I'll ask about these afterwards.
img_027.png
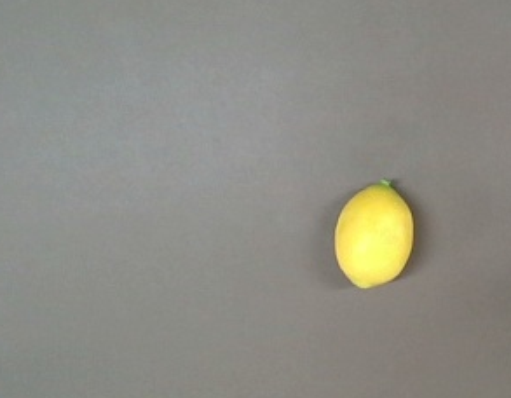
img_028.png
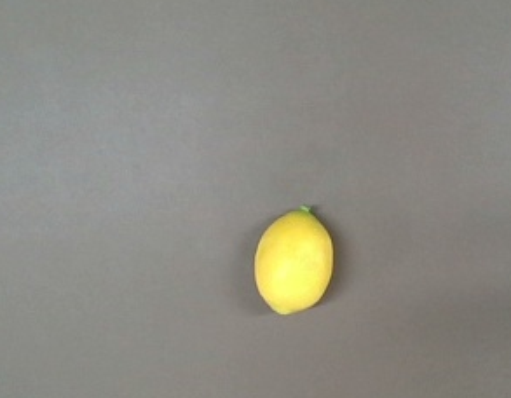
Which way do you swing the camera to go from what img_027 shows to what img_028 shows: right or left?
right

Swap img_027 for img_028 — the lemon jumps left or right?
left

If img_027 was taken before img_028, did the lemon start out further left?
no

